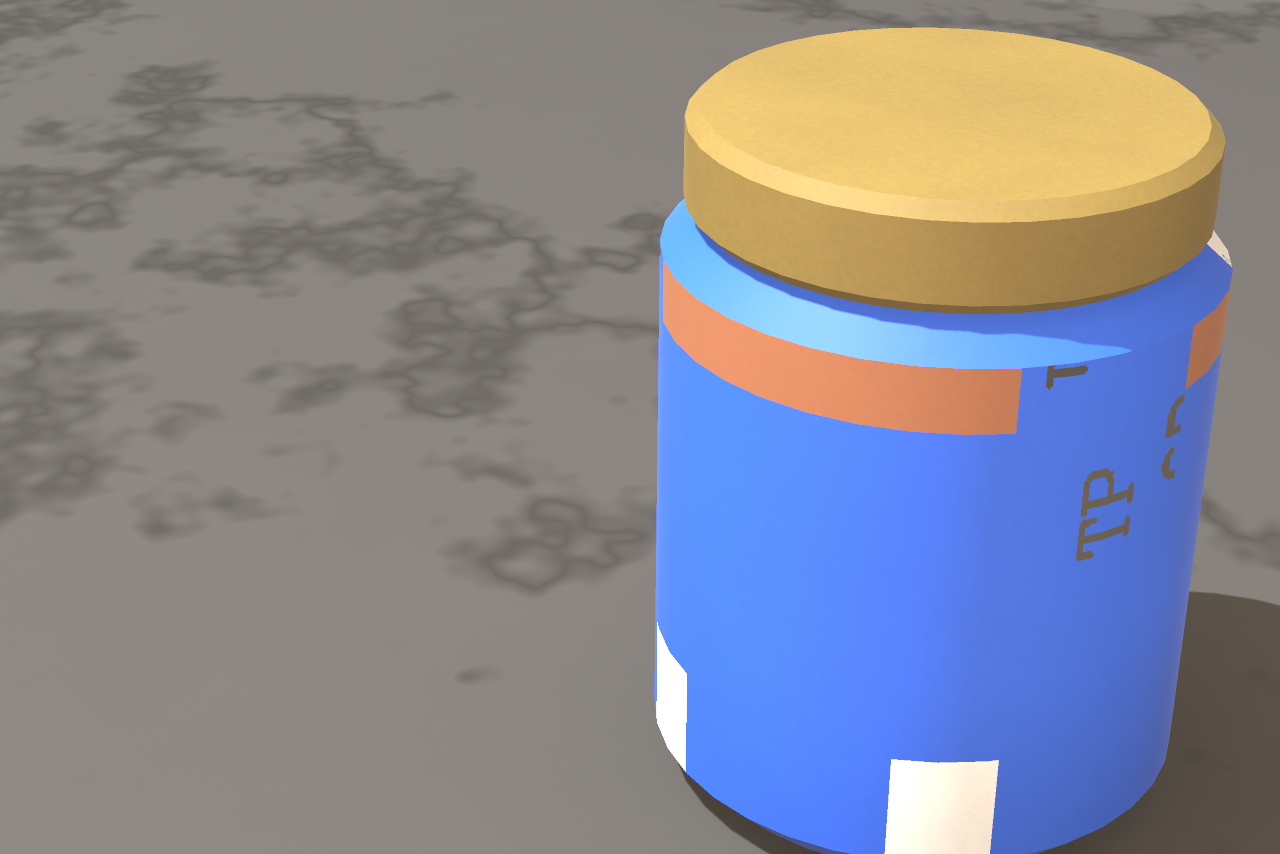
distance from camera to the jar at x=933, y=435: 11 inches
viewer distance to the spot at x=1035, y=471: 12 inches
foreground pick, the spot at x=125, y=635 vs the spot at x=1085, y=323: The spot at x=1085, y=323
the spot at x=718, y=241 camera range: 12 inches
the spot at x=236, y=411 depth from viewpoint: 18 inches
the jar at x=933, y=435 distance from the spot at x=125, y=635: 6 inches
